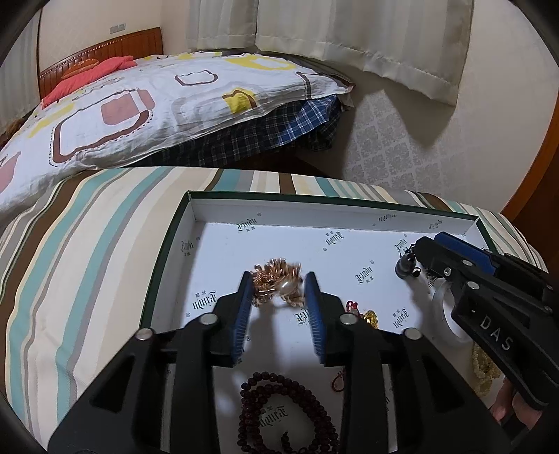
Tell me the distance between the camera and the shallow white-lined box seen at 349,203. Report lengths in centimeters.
about 17.1 centimetres
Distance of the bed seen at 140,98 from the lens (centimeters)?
about 35.6 centimetres
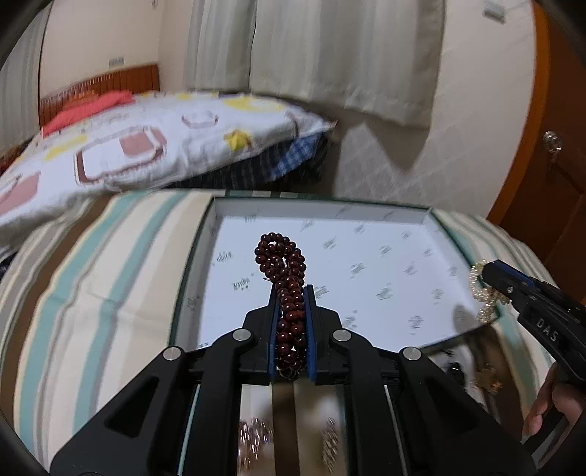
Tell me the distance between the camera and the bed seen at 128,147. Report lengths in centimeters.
about 42.4 centimetres
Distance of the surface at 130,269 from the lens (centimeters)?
about 20.0 centimetres
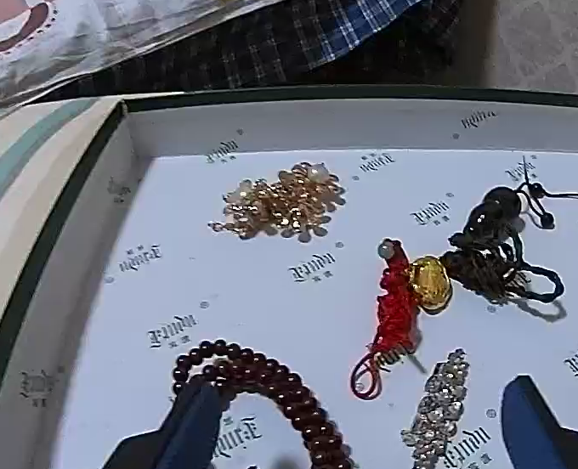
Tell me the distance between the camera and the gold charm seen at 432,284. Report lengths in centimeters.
about 18.1 centimetres
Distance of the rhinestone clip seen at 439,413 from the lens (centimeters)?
about 15.1 centimetres
